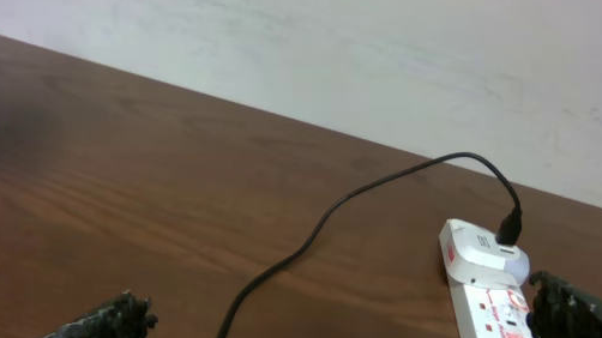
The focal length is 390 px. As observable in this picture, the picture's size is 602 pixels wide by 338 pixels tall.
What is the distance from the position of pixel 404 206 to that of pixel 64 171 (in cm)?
35.1

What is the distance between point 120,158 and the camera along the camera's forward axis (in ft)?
1.369

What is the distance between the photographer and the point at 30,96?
0.492m

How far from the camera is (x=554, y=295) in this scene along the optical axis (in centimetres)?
8.2

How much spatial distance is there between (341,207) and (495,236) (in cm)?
15.5

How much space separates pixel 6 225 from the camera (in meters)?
0.313

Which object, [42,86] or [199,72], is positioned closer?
[42,86]

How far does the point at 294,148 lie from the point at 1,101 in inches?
13.45

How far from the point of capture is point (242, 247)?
1.112 feet

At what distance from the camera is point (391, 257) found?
0.363 meters

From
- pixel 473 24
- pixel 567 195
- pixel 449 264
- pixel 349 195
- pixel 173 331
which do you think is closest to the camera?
pixel 173 331

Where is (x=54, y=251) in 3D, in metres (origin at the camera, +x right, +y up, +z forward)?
(-0.184, -0.062, 0.300)

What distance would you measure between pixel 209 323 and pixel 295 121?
362 millimetres

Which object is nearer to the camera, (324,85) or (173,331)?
(173,331)

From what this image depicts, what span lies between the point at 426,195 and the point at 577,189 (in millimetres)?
300

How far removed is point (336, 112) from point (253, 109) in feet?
0.418

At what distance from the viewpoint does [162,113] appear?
52.3cm

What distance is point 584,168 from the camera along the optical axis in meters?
0.562

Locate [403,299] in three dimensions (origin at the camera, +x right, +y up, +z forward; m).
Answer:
(0.087, -0.110, 0.320)

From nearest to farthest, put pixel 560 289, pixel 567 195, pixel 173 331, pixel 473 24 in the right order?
pixel 560 289
pixel 173 331
pixel 473 24
pixel 567 195

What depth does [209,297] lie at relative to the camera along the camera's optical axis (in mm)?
287

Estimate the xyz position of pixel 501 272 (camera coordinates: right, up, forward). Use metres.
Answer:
(0.168, -0.087, 0.311)

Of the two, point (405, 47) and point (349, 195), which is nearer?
point (349, 195)
